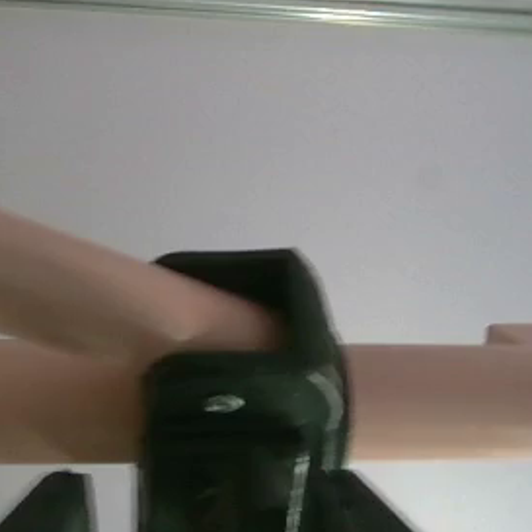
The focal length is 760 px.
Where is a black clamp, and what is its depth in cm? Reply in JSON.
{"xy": [244, 423], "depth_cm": 9.5}
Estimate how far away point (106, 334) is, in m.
0.086
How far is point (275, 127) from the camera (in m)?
0.758
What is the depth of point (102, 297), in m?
0.085
